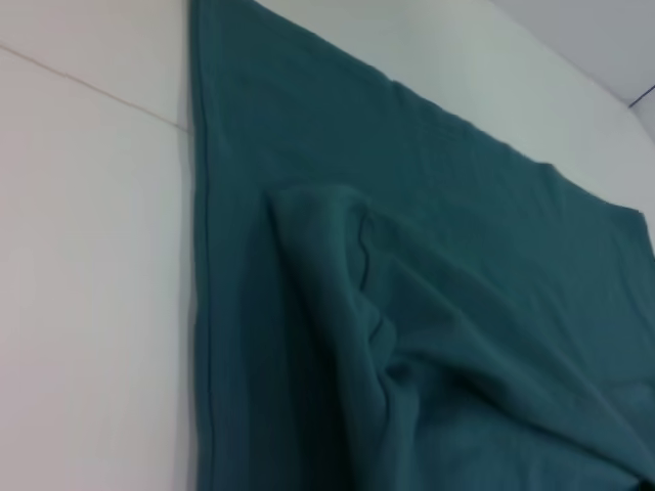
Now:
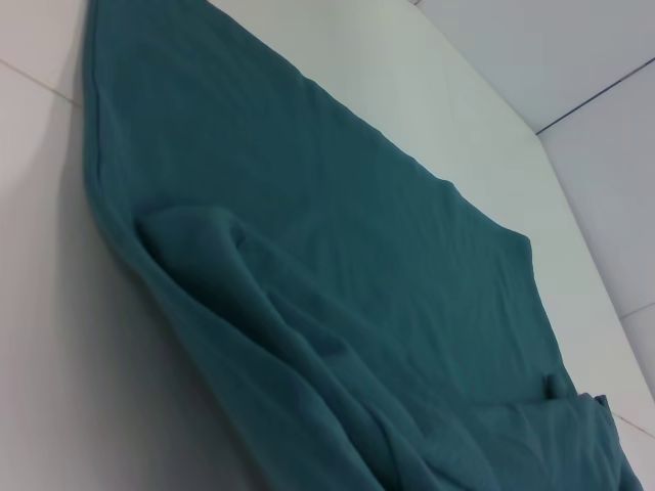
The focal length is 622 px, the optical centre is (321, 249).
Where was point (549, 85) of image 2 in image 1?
[636, 54]
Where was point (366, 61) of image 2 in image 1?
[446, 56]
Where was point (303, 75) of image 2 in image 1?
[389, 78]
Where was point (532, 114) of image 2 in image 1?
[623, 87]
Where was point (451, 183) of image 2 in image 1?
[552, 165]
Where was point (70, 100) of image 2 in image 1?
[187, 127]
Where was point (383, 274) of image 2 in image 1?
[496, 260]
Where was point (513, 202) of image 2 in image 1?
[617, 177]
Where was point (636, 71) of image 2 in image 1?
out of view
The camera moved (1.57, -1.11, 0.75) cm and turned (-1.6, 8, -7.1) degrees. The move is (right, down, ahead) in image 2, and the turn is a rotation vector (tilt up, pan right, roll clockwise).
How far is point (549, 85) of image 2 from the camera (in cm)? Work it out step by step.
Same point in image 1: (636, 54)
Lens distortion: small
With the camera's turn undone = (636, 54) rotated by (1.6, -8, 7.1) degrees = (557, 80)
Shift in x = 557 − 549 = 8 px, too small to triangulate
Depth by eye ≈ 107.2 cm
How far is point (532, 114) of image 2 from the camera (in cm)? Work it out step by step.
Same point in image 1: (623, 87)
Lens distortion: small
With the camera's turn undone = (623, 87) rotated by (1.6, -8, 7.1) degrees = (541, 110)
Shift in x = 541 − 532 = 9 px, too small to triangulate
Depth by eye ≈ 112.3 cm
